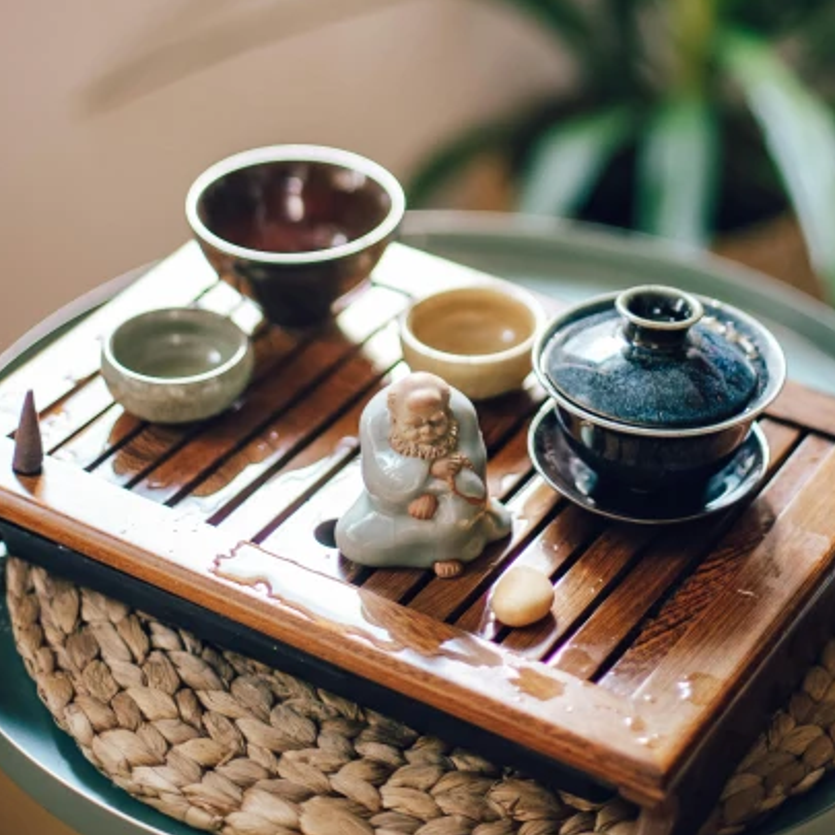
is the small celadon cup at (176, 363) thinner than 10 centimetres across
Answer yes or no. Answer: yes
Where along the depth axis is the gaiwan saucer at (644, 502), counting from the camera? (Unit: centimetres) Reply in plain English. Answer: Along the camera's viewing axis, the gaiwan saucer at (644, 502) is 112.2 centimetres out.
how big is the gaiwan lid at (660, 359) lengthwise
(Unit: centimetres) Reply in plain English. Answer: At its longest, the gaiwan lid at (660, 359) measures roughly 9.9 centimetres.
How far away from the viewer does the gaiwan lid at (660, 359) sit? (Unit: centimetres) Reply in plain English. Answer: The gaiwan lid at (660, 359) is at a depth of 112.1 centimetres.
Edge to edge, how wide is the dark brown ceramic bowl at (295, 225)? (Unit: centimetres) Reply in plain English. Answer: The dark brown ceramic bowl at (295, 225) has a width of 9.5 centimetres.
